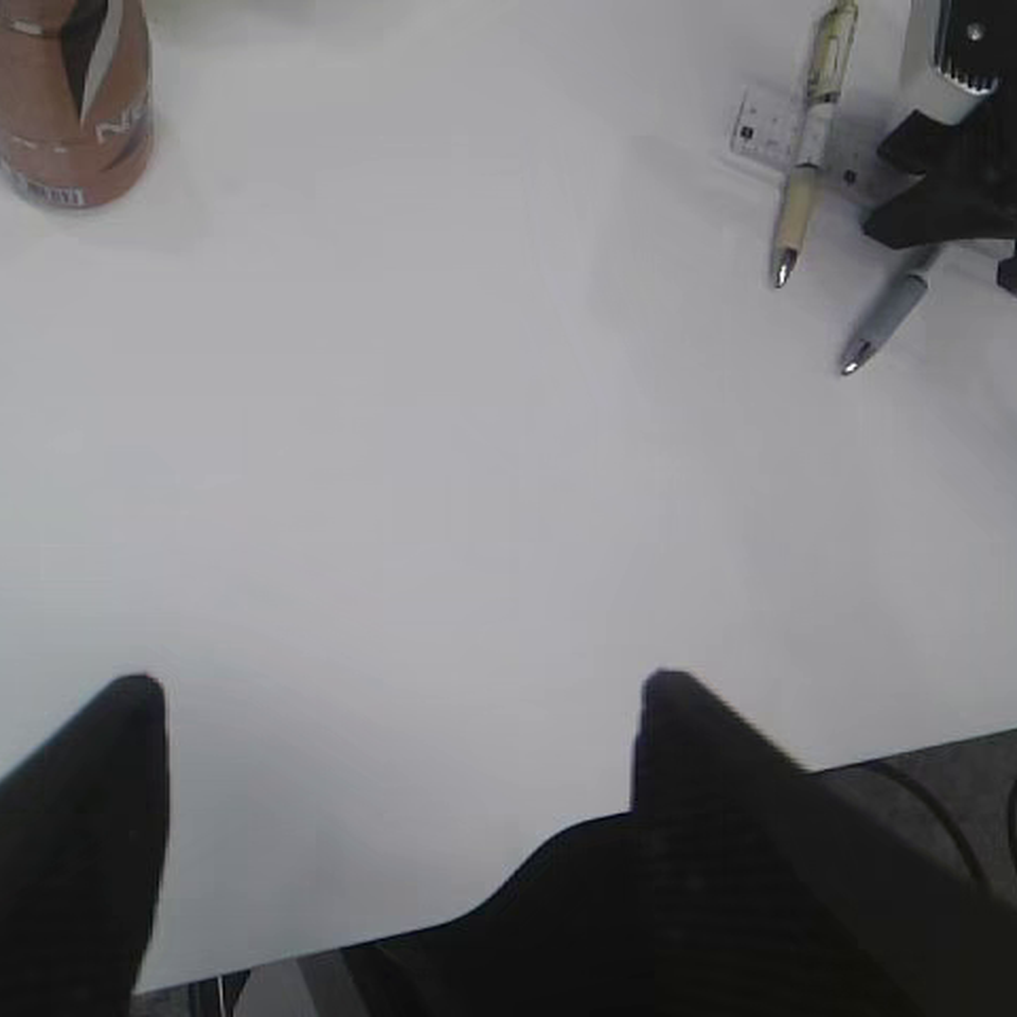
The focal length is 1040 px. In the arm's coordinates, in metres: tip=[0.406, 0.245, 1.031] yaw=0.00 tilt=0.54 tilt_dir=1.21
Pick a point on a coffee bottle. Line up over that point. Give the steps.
Coffee bottle: pixel (56, 96)
Going straight down, the gripper lands at: (238, 654)
Error right in the image ≈ -0.064 m
Error up in the image ≈ 0.166 m
Image right, in the arm's axes = (cos(yaw), sin(yaw)) = (cos(0.00), sin(0.00)) = (1.000, 0.000)
Image up, in the arm's axes = (-sin(yaw), cos(yaw)) = (0.000, 1.000)
Move = error right × image right + error up × image up = -0.064 × (1.000, 0.000) + 0.166 × (0.000, 1.000) = (-0.064, 0.166) m
Target = tip + move = (0.406, 0.245) + (-0.064, 0.166) = (0.342, 0.411) m
Length of the move = √((-0.064)² + 0.166²) = 0.178 m
Lined up before moving (within 0.02 m)? 0.178 ≥ 0.02, so no
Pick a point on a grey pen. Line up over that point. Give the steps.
Grey pen: pixel (882, 323)
Going straight down, the gripper lands at: (238, 654)
Error right in the image ≈ 0.275 m
Error up in the image ≈ 0.144 m
Image right, in the arm's axes = (cos(yaw), sin(yaw)) = (cos(0.00), sin(0.00)) = (1.000, 0.000)
Image up, in the arm's axes = (-sin(yaw), cos(yaw)) = (0.000, 1.000)
Move = error right × image right + error up × image up = 0.275 × (1.000, 0.000) + 0.144 × (0.000, 1.000) = (0.275, 0.144) m
Target = tip + move = (0.406, 0.245) + (0.275, 0.144) = (0.681, 0.389) m
Length of the move = √(0.275² + 0.144²) = 0.310 m
Lined up before moving (within 0.02 m)? 0.310 ≥ 0.02, so no
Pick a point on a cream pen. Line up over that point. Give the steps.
Cream pen: pixel (808, 159)
Going straight down, the gripper lands at: (238, 654)
Error right in the image ≈ 0.243 m
Error up in the image ≈ 0.216 m
Image right, in the arm's axes = (cos(yaw), sin(yaw)) = (cos(0.00), sin(0.00)) = (1.000, 0.000)
Image up, in the arm's axes = (-sin(yaw), cos(yaw)) = (0.000, 1.000)
Move = error right × image right + error up × image up = 0.243 × (1.000, 0.000) + 0.216 × (0.000, 1.000) = (0.243, 0.216) m
Target = tip + move = (0.406, 0.245) + (0.243, 0.216) = (0.649, 0.461) m
Length of the move = √(0.243² + 0.216²) = 0.325 m
Lined up before moving (within 0.02 m)? 0.325 ≥ 0.02, so no
